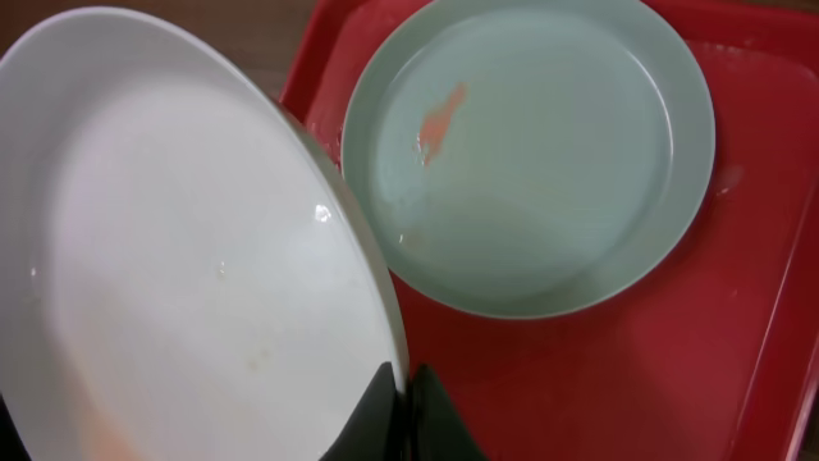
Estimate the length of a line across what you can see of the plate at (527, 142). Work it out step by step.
Real size ≈ 18.5 cm
Edge pixels: (342, 158), (713, 158)
Apparent size = 713 - 342 = 371 px
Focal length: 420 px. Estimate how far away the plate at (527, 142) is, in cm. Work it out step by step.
Depth = focal length × real size / apparent size = 420 × 18.5 / 371 = 20.9 cm
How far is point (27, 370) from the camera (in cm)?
14.2
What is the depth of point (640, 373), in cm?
20.0
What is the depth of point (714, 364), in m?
0.194
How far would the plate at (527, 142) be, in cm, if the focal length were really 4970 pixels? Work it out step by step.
Depth = focal length × real size / apparent size = 4970 × 18.5 / 371 = 247.8 cm
